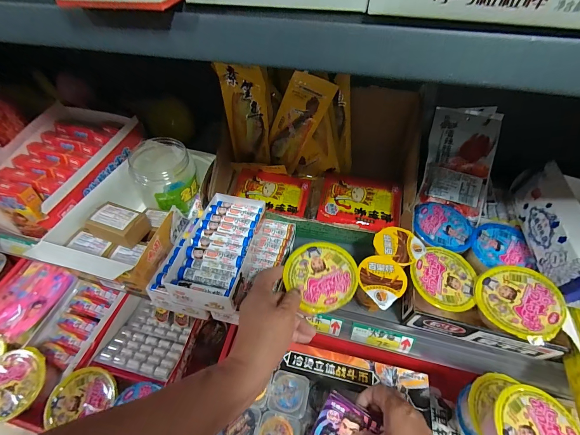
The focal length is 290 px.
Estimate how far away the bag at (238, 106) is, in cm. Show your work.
Endpoints: (236, 64), (260, 163)
Actual size ≈ 17.7 cm
Size in pixels = √((260 - 236)² + (163 - 64)²) = 102 px
Depth = focal length × actual size / size in pixels = 290 × 17.7 / 102 = 50.3 cm
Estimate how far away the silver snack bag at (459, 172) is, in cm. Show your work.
Endpoints: (493, 107), (469, 220)
Actual size ≈ 20.0 cm
Size in pixels = √((493 - 469)² + (220 - 107)²) = 116 px
Depth = focal length × actual size / size in pixels = 290 × 20.0 / 116 = 50.0 cm
